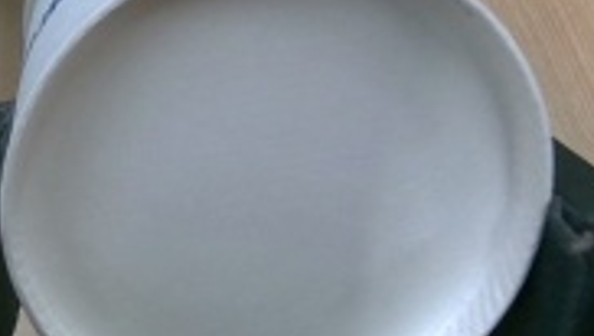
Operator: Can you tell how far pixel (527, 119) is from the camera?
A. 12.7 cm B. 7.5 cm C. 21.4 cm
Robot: B
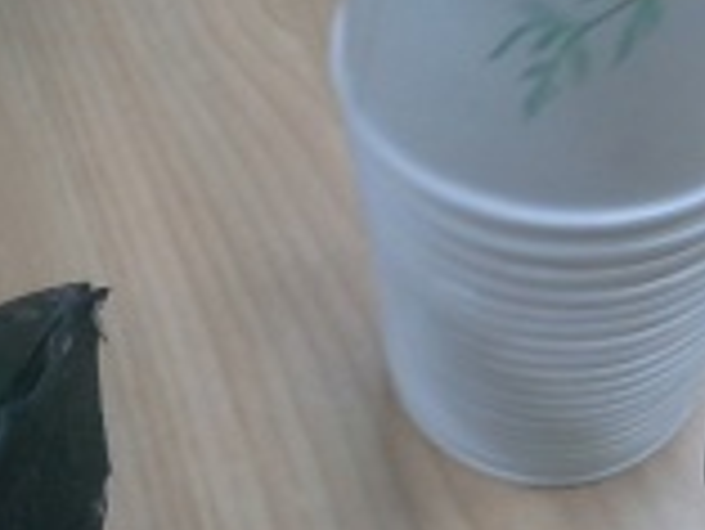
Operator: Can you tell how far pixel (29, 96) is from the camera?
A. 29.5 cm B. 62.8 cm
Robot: A
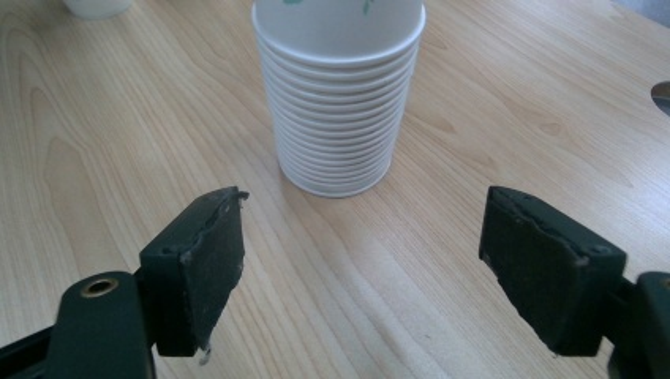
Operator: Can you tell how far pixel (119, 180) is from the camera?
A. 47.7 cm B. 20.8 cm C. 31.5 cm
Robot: B
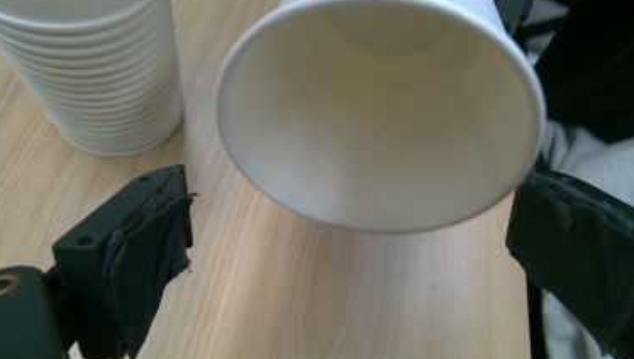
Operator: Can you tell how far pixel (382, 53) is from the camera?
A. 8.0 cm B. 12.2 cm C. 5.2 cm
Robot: B
